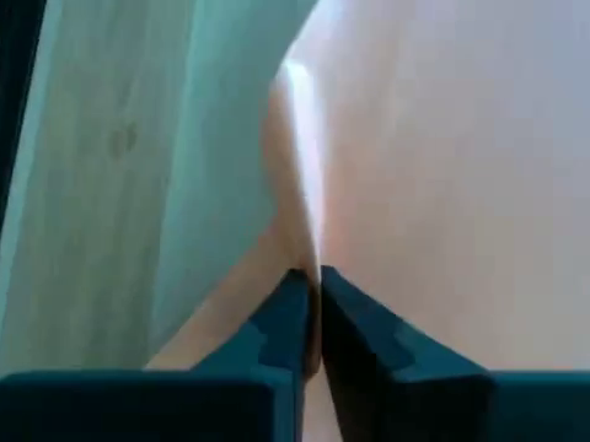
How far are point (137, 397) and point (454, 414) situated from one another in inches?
1.23

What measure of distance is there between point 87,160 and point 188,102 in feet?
0.097

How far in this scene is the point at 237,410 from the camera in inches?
1.31

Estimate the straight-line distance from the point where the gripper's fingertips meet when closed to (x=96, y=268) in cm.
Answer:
5.7

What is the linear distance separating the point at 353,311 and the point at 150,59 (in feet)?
0.260

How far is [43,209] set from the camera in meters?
0.098

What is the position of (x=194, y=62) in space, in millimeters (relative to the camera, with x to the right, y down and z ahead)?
(-25, -40, 100)

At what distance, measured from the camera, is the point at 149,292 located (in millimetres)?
96

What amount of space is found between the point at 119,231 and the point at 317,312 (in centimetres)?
5.2

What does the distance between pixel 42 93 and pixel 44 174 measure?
0.021 meters

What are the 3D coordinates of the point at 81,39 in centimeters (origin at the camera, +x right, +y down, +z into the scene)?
(-5.6, -4.7, 10.1)

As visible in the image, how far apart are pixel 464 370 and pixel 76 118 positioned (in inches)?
4.03

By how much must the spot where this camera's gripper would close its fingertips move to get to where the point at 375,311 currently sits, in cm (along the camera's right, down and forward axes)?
(1.0, -0.1, -3.0)

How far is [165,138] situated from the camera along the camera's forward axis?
0.098m

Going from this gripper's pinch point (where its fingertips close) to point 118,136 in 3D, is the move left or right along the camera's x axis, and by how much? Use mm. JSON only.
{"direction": "left", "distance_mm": 50}

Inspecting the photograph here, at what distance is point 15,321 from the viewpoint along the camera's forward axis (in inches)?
3.81

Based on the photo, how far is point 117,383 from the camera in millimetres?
33

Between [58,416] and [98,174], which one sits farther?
[98,174]

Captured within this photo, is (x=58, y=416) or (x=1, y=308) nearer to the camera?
(x=58, y=416)

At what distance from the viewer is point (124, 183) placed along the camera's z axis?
98 millimetres

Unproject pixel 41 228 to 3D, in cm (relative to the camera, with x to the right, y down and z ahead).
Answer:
(-6.5, 0.2, 9.8)

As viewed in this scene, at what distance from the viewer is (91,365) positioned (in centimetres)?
9.5

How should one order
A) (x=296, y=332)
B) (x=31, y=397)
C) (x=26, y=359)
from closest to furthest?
(x=31, y=397) → (x=296, y=332) → (x=26, y=359)

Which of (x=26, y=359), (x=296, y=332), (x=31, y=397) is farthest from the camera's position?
(x=26, y=359)

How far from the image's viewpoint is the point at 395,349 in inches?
2.55

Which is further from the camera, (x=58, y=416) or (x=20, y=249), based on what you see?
(x=20, y=249)
